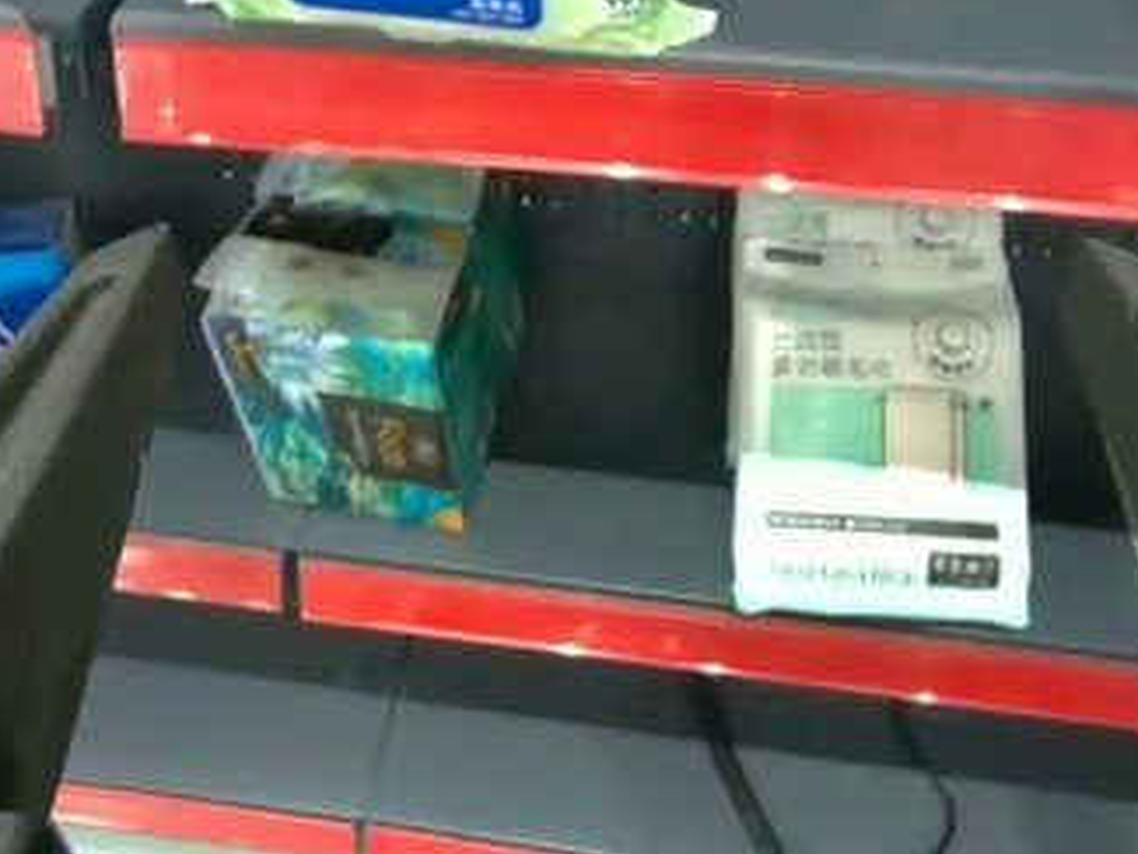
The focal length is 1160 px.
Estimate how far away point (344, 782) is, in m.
0.94
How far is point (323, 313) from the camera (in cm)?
58.4
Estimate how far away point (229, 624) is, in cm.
101.6
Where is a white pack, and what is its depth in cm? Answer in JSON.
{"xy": [877, 327], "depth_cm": 69.3}
